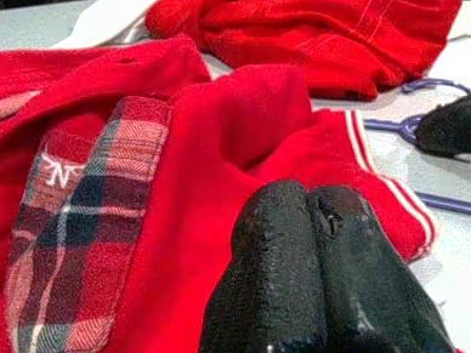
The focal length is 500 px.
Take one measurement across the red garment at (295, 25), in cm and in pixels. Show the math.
Real size: about 29.2 cm
Edge pixels: (146, 22), (448, 29)
Size in pixels = sqrt((448 - 146)^2 + (29 - 22)^2) = 302 px
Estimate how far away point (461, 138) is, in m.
0.278
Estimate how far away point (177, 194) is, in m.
0.171
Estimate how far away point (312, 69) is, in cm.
36.9
